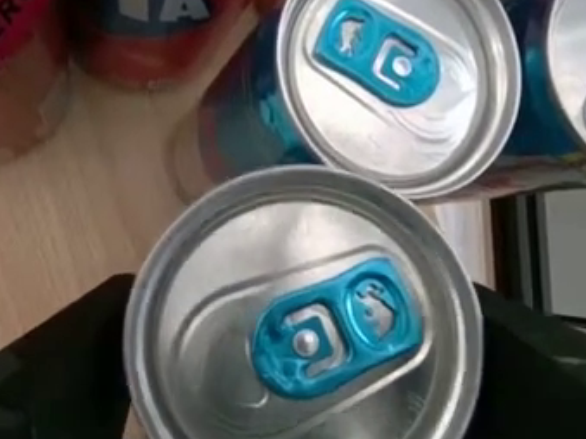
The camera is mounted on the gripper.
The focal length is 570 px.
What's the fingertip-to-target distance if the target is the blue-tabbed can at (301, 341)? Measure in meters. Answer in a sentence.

Measured at the fingertips, my distance to the blue-tabbed can at (301, 341) is 0.028 meters.

